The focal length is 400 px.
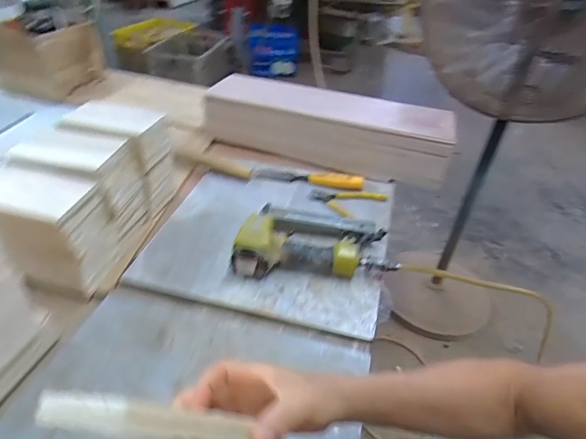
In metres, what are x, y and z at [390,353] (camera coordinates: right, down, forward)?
(0.323, 0.445, 1.329)

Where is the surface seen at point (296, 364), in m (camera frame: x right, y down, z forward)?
(0.004, 0.197, 0.541)

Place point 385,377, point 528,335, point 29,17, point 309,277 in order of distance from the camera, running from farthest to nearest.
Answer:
1. point 528,335
2. point 29,17
3. point 309,277
4. point 385,377

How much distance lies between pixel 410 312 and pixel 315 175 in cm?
80.4

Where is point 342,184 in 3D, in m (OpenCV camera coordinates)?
(0.102, -0.071, 0.828)

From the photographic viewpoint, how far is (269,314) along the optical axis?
58.9 cm

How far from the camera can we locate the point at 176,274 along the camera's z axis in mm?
641

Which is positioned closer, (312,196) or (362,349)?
(362,349)

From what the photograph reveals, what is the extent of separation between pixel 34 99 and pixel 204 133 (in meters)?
0.515

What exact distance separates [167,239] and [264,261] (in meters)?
0.184

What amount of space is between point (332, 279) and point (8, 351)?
0.431 metres

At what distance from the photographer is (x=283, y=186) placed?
2.735 ft

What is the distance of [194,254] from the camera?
0.674m

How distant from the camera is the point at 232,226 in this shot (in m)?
0.742

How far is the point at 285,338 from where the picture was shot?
0.563 meters

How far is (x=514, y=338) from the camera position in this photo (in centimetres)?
135.0

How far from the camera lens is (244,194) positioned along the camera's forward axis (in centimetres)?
81.2

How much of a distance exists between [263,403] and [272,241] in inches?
12.86

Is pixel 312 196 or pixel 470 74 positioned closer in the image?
pixel 312 196

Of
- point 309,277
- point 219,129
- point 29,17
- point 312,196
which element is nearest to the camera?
point 309,277

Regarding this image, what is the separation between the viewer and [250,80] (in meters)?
1.005

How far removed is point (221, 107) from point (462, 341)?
1098mm

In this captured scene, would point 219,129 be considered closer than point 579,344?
Yes
